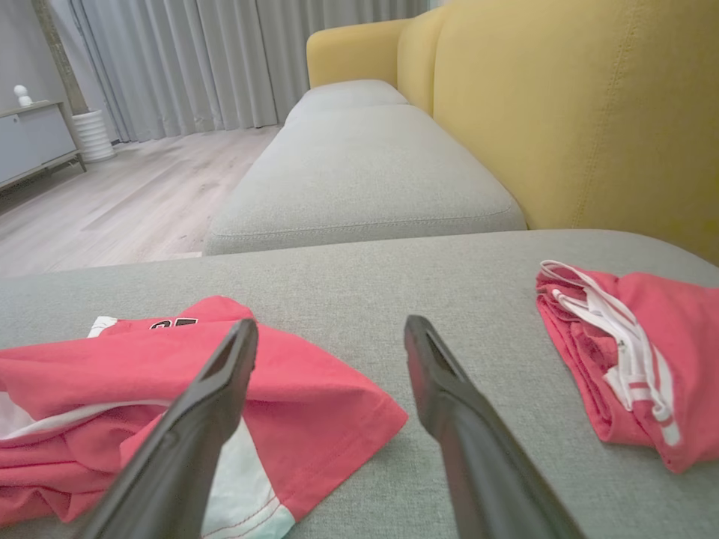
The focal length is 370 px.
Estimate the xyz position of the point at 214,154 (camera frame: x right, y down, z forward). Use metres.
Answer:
(-1.064, -0.844, 2.688)

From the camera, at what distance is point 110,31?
313.5 centimetres

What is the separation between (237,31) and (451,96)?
9.207ft

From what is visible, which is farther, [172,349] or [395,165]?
[395,165]

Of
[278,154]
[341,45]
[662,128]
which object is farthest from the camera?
[341,45]

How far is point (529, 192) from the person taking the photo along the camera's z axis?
2.190 ft

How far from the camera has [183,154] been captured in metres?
2.835

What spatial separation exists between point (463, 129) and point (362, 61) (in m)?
1.812

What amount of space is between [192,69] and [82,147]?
1260mm

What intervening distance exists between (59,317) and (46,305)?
48 mm

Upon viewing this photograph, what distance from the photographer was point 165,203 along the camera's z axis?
1.833 m

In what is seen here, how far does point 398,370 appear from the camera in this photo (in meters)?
0.258

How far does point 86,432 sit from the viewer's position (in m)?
0.185

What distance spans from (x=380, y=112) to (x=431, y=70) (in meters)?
0.396

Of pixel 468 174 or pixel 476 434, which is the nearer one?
pixel 476 434

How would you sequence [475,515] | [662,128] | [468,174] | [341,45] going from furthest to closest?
[341,45], [468,174], [662,128], [475,515]

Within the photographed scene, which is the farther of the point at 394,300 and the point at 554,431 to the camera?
the point at 394,300

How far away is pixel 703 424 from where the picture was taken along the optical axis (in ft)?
0.637

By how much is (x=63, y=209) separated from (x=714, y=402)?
99.77 inches

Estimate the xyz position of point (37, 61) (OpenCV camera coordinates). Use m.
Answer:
(-2.390, -1.570, 2.573)

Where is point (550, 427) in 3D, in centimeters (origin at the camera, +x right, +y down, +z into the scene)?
(11.3, 9.4, 22.0)

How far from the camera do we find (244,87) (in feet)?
11.163

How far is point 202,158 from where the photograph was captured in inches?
103.65
